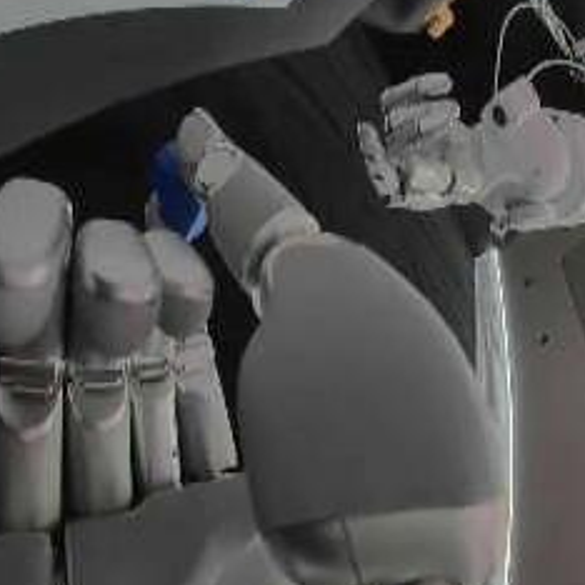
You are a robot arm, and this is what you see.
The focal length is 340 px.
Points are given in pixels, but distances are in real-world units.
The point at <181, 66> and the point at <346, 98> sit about 162.3 centimeters from each other.
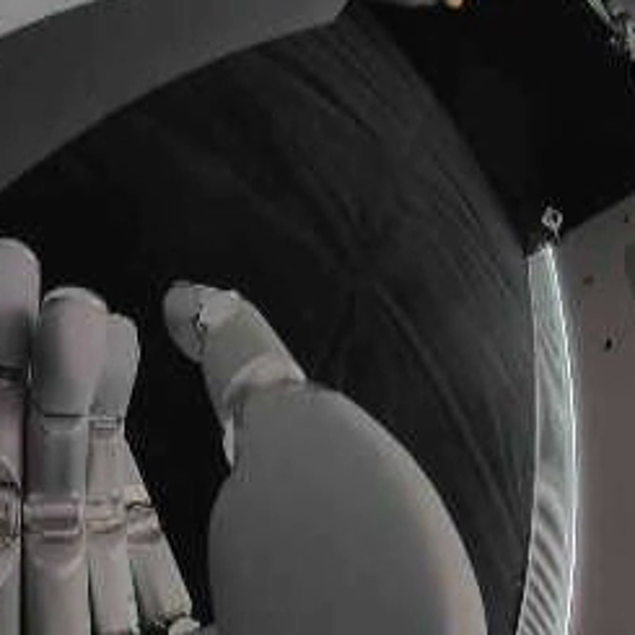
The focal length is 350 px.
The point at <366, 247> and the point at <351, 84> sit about 78.2 centimeters from each other.
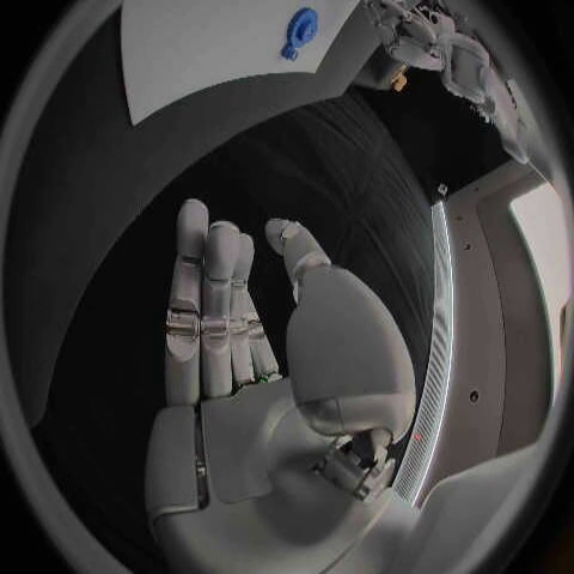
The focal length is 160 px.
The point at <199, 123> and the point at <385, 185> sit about 177.1 centimeters from each other.
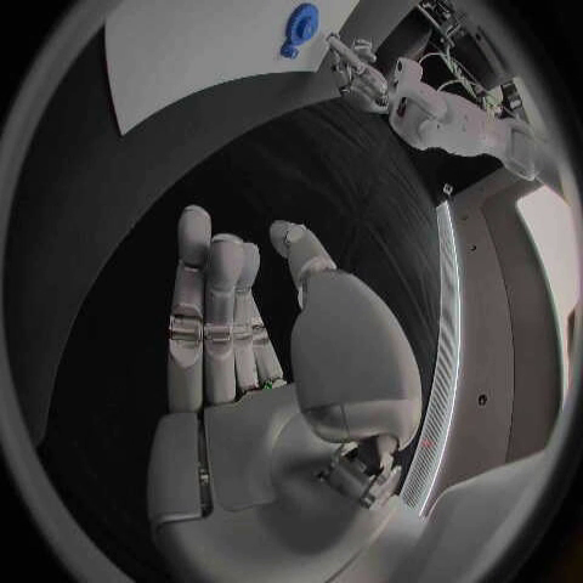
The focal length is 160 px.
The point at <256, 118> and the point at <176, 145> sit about 17.1 centimeters from each other.
